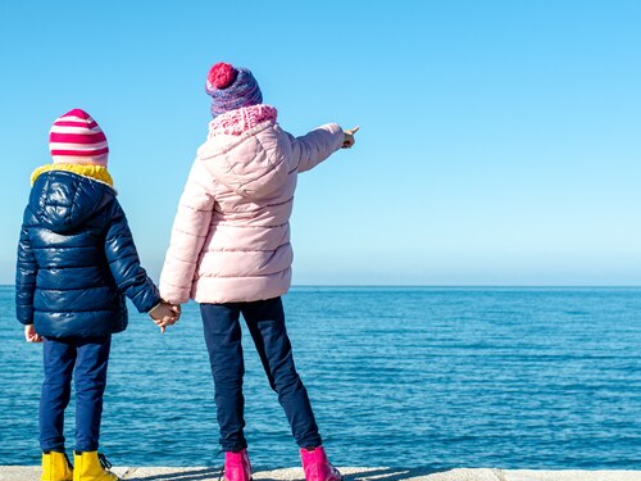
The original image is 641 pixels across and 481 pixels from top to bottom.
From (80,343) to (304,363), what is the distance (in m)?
29.1

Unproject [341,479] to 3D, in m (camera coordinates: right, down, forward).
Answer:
(0.11, 1.22, 4.66)

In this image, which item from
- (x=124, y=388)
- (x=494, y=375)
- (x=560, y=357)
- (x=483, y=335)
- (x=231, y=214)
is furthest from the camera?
(x=483, y=335)

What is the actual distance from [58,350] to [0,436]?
14680mm

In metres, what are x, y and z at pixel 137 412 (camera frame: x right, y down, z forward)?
(-4.22, 3.97, 20.81)

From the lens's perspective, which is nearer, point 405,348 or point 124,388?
point 124,388

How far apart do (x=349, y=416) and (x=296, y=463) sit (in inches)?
250

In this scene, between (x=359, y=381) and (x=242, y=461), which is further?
(x=359, y=381)

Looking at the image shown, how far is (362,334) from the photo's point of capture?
51.2 m

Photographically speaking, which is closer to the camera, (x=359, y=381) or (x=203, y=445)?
(x=203, y=445)

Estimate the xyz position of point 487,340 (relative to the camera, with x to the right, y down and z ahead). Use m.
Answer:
(8.62, 5.15, 47.02)

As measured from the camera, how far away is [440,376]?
30.4m

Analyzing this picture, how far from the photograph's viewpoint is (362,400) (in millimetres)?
23715

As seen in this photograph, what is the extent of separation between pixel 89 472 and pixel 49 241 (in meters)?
1.18

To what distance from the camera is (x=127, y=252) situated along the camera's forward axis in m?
4.47

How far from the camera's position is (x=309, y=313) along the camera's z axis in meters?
79.5

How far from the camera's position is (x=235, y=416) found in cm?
461

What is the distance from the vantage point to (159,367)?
31.3 metres

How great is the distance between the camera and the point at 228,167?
4.34m

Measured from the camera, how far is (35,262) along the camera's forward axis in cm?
465

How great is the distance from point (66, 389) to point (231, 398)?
0.88m

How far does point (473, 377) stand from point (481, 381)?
909 mm

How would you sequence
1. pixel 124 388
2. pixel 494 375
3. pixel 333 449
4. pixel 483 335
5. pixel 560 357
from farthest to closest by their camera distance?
1. pixel 483 335
2. pixel 560 357
3. pixel 494 375
4. pixel 124 388
5. pixel 333 449
